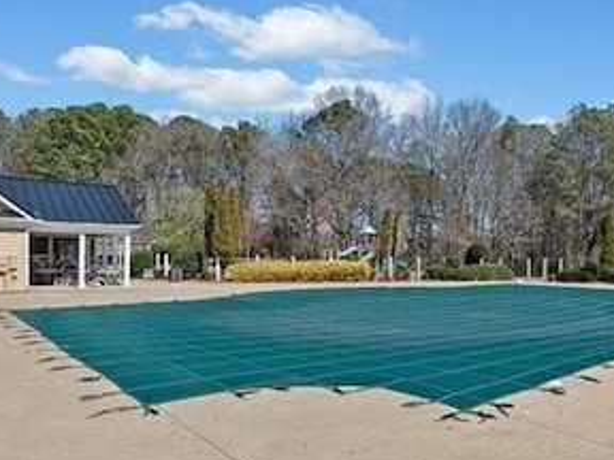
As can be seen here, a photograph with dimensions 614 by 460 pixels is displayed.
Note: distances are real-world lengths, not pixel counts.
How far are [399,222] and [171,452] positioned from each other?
102 ft

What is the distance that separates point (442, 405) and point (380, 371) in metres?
1.90

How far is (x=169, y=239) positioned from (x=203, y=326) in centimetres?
2152

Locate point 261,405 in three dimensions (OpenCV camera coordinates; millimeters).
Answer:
(-379, 1586, 5852)

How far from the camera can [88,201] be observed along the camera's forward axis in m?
26.7

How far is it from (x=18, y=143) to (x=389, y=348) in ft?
123

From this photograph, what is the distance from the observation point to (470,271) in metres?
31.2

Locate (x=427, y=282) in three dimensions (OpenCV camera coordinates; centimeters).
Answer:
(570, 244, 2939)

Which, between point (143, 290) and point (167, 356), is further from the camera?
point (143, 290)

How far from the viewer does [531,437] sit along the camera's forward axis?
14.8 ft

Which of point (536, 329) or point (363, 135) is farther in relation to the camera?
point (363, 135)

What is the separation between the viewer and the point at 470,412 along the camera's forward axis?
5323 mm

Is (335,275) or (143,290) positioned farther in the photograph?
(335,275)

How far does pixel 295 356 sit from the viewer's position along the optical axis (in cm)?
881

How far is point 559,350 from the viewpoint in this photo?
29.8 feet

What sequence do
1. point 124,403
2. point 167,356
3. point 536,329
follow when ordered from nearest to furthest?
1. point 124,403
2. point 167,356
3. point 536,329

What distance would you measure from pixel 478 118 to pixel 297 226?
12.1 meters

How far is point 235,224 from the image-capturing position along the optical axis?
3024cm

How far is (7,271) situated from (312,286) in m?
10.4

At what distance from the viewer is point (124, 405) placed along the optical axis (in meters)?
6.04

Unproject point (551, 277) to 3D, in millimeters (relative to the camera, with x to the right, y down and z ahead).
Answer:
(13483, 2598, 33382)

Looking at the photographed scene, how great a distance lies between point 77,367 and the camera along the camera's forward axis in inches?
322

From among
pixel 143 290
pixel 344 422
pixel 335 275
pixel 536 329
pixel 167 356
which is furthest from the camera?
pixel 335 275
